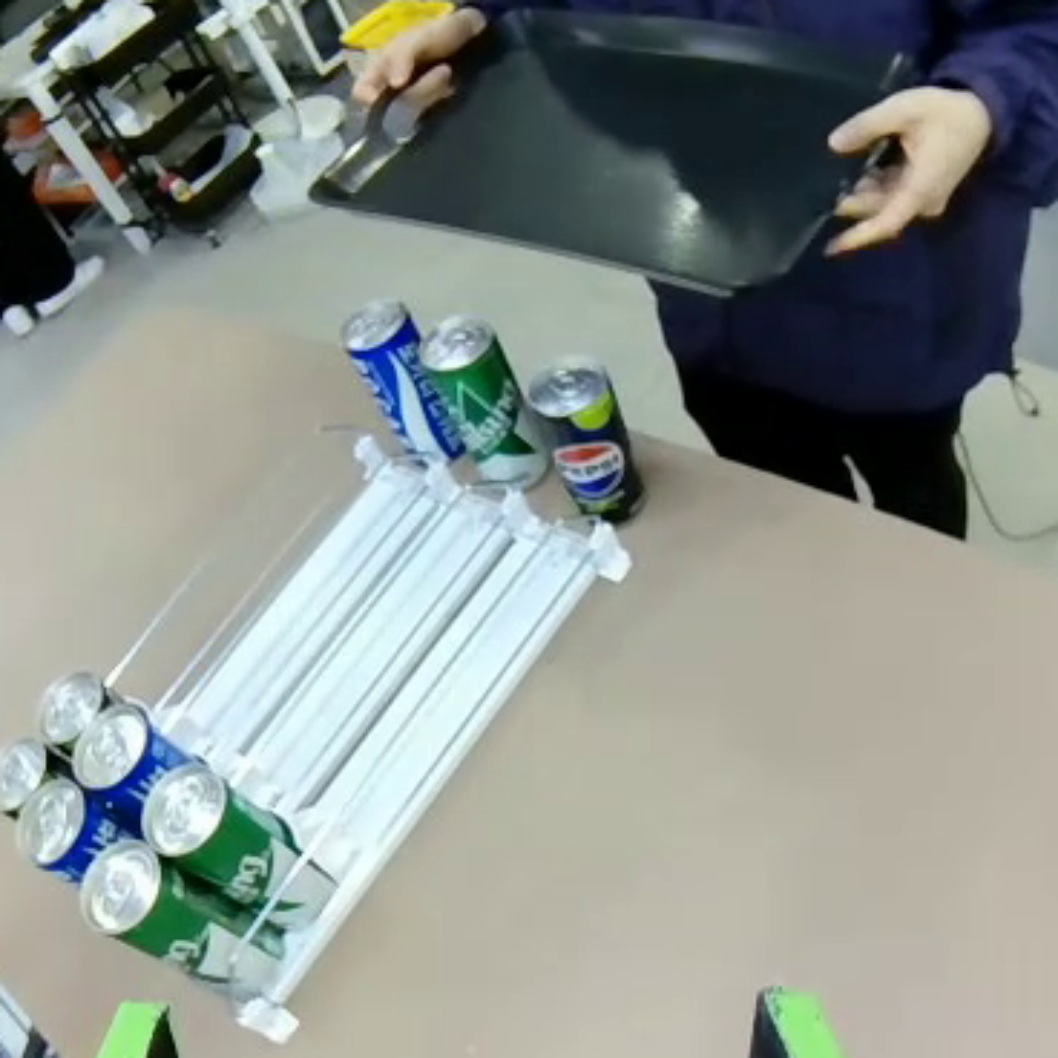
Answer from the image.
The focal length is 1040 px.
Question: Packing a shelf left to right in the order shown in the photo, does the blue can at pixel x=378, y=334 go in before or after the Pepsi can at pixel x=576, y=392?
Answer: Before

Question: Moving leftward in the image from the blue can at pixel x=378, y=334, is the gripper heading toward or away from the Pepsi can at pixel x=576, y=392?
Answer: Away from

